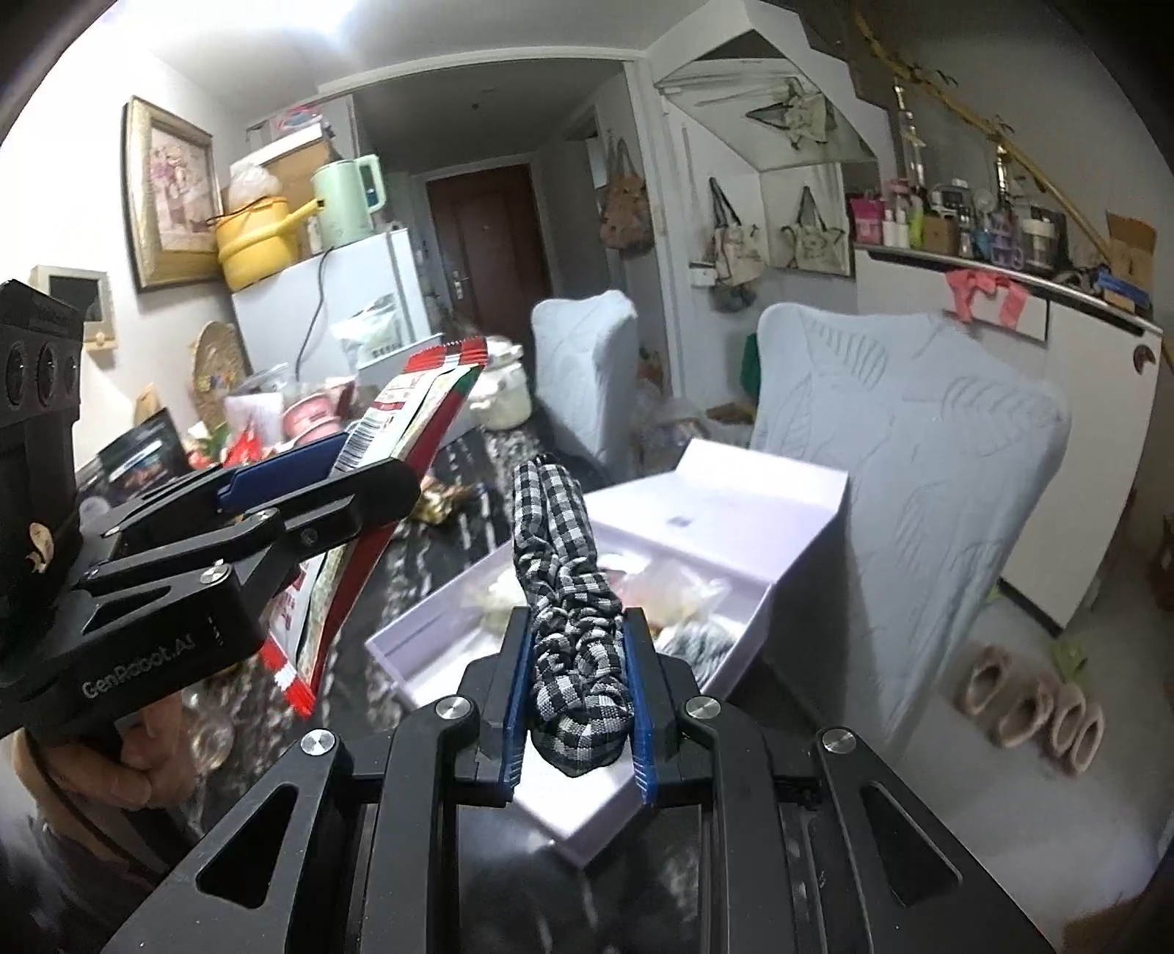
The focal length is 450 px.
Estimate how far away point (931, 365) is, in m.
0.375
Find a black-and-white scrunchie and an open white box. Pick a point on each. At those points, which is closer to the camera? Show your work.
Black-and-white scrunchie: at (564, 580), depth ≈ 11.4 cm
Open white box: at (764, 536), depth ≈ 37.2 cm
Depths: 11.4 < 37.2
Closer to the camera: black-and-white scrunchie
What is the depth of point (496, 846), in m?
0.217
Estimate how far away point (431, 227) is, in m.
3.142
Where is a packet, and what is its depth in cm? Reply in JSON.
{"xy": [410, 419], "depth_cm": 13.9}
